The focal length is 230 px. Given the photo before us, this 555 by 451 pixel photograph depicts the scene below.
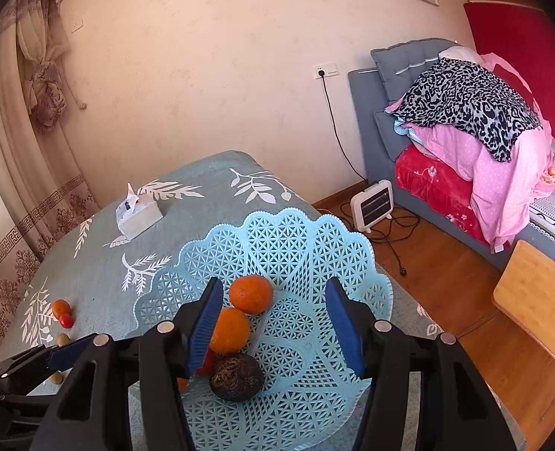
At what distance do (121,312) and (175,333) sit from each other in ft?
0.85

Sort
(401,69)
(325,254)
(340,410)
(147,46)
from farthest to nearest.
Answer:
(401,69)
(147,46)
(325,254)
(340,410)

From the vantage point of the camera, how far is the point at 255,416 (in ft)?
0.39

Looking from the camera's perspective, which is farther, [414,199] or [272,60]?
[414,199]

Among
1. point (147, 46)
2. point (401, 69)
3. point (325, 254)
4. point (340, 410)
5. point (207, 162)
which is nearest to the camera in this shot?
point (340, 410)

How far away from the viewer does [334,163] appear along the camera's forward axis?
147.3 centimetres

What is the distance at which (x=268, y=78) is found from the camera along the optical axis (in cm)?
108.9

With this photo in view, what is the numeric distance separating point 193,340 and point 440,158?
1284 millimetres

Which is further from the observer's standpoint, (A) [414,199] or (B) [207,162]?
(A) [414,199]

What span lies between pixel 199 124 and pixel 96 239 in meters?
0.85

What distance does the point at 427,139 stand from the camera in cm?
96.6

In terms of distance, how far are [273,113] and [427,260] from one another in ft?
3.76

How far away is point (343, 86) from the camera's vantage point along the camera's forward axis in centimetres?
124.8

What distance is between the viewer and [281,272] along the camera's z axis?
220 mm

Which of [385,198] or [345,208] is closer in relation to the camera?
[385,198]

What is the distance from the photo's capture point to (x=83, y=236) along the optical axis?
478mm

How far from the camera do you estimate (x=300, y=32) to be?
100.2 cm

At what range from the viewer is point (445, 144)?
87.2 centimetres

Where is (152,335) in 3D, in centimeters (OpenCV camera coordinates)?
(-4.5, 4.0, 6.8)

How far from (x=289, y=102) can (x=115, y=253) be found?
1186 mm

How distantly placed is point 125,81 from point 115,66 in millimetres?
119

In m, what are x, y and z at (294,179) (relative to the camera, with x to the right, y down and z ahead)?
(0.106, -0.286, 1.420)

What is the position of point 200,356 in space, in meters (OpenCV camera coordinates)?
(-0.030, 0.052, 0.077)
